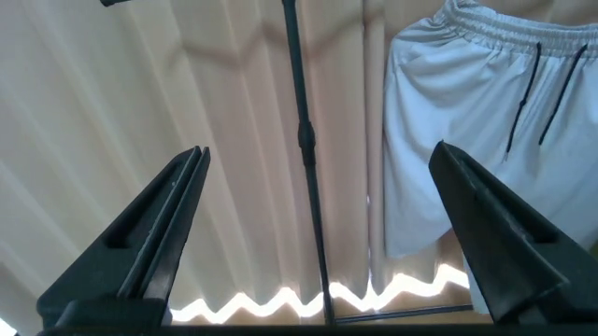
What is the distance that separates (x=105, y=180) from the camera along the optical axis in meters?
0.899

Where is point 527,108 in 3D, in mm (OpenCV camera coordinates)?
(381, -97, 499)

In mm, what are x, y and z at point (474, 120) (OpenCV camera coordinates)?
(351, -92, 598)

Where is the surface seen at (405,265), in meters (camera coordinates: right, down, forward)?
(0.428, 0.383, 1.193)

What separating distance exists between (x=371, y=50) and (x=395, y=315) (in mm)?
951

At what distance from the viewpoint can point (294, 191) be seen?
90.7 cm

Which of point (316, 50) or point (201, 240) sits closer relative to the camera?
point (316, 50)

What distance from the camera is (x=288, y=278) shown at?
3.948 feet

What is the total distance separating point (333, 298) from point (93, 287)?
1.258 m

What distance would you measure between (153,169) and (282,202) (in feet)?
1.255

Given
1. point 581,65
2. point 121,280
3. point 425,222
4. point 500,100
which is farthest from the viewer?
point 425,222

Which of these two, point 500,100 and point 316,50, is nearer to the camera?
point 500,100

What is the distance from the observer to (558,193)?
505mm

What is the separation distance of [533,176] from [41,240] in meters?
1.381

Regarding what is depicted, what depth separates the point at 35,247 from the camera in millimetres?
1046

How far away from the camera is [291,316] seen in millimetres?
1200

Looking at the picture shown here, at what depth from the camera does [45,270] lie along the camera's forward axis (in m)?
1.107

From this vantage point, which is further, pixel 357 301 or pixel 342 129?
pixel 357 301

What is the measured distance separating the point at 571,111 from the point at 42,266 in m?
1.528

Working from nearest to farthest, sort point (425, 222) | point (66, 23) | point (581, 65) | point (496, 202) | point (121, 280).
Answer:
point (121, 280), point (496, 202), point (581, 65), point (66, 23), point (425, 222)

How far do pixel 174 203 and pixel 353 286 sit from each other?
1.196 metres

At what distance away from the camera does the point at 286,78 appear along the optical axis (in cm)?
72.5

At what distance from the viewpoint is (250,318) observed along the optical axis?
1.222m
